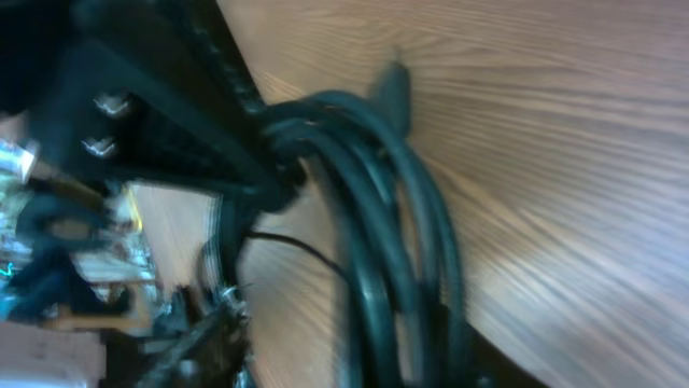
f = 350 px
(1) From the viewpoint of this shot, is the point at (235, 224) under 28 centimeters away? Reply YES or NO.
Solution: YES
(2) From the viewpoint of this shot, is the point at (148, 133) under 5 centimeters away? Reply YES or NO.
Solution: NO
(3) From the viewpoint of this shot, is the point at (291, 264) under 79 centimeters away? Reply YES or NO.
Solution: YES
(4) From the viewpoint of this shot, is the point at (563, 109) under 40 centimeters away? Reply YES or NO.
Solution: YES
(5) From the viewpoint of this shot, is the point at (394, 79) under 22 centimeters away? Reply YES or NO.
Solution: NO
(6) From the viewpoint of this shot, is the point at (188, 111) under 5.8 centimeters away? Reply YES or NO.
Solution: NO
